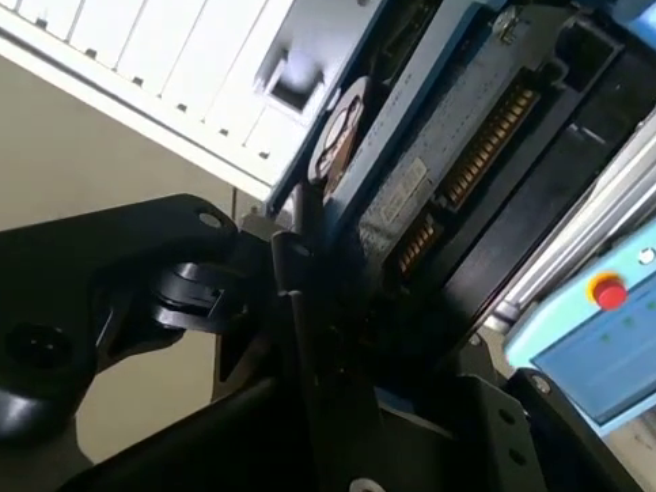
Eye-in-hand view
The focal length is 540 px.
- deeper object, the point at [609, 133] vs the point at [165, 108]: point at [165, 108]
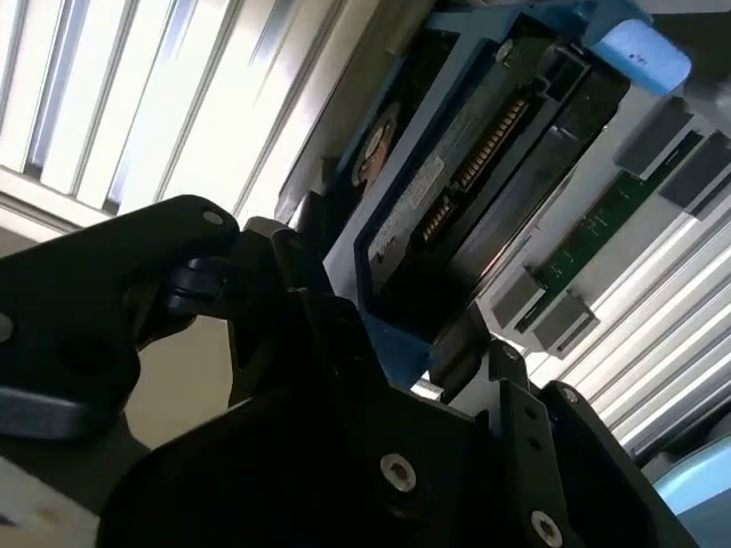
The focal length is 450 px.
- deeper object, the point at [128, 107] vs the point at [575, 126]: point at [128, 107]
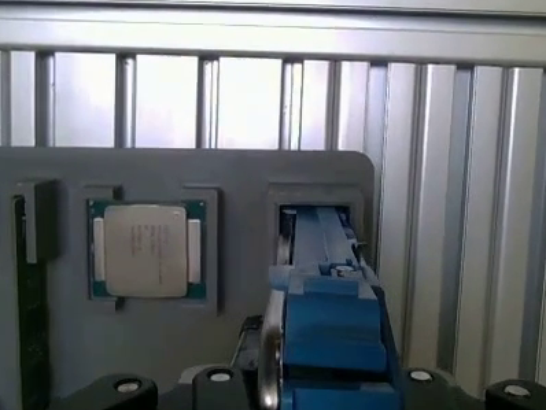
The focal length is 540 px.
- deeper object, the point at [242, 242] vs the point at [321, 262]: point at [242, 242]
